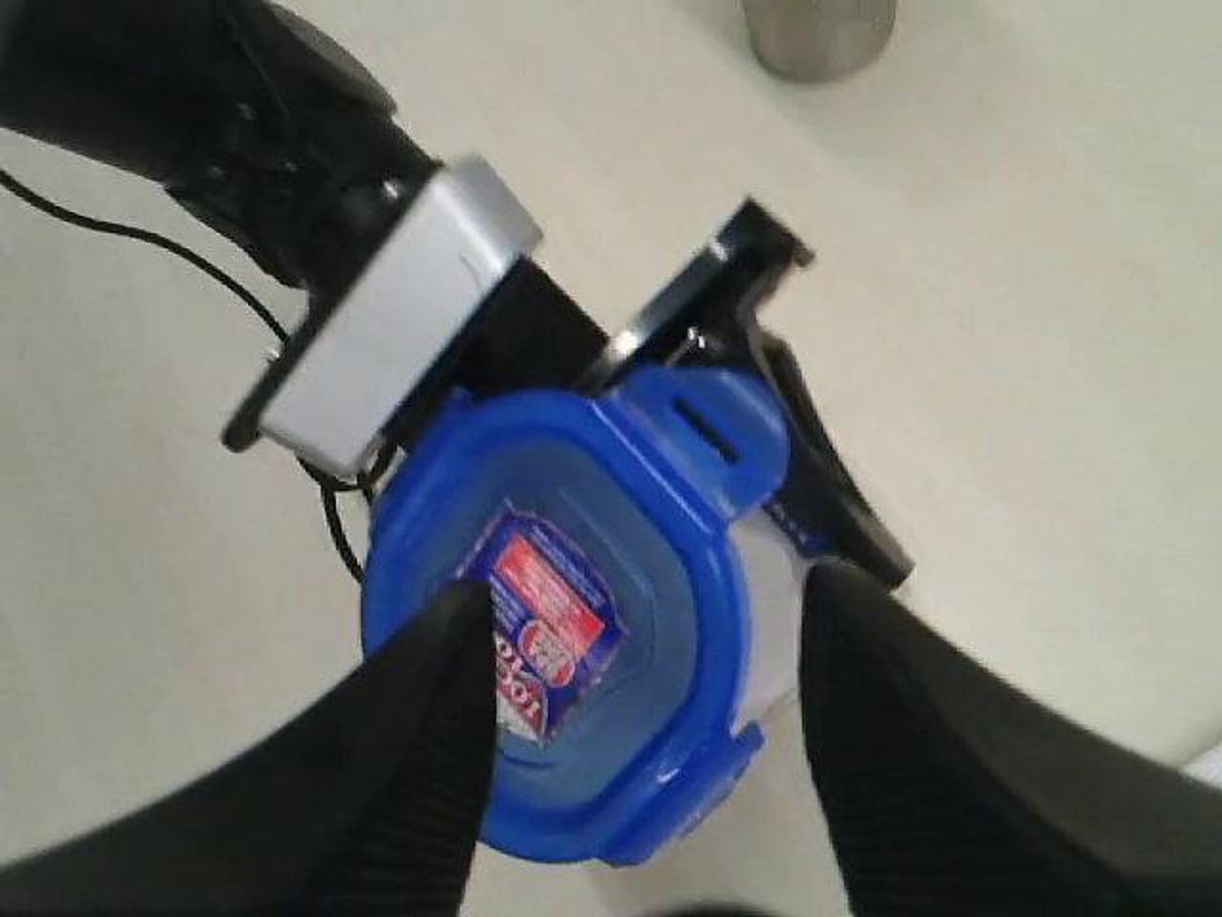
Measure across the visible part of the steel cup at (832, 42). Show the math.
Actual size ≈ 6.0 cm
Edges: (751, 42), (886, 42)
Size in the image = 886 − 751 = 135 px
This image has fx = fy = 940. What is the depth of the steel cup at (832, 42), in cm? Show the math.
Distance = focal length × actual size / size in the image = 940 × 6.0 / 135 = 41.8 cm
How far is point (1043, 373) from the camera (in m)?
0.367
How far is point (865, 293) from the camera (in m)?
0.394
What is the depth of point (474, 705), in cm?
10.4
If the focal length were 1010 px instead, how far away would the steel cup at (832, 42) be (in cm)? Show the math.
Distance = focal length × actual size / size in the image = 1010 × 6.0 / 135 = 44.9 cm
